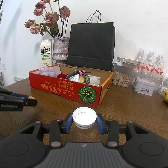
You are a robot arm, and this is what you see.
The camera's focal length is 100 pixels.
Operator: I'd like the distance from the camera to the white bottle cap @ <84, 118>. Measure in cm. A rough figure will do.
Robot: The white bottle cap @ <84, 118> sits about 14 cm away.
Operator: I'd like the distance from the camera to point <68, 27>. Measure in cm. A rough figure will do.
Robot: Point <68, 27> sits about 60 cm away.
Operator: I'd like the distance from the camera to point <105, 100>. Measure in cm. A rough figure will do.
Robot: Point <105, 100> sits about 33 cm away.
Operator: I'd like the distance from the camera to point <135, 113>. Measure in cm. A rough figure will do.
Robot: Point <135, 113> sits about 26 cm away.
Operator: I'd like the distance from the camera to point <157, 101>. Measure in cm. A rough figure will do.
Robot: Point <157, 101> sits about 34 cm away.
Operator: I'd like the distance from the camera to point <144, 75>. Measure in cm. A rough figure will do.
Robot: Point <144, 75> sits about 45 cm away.
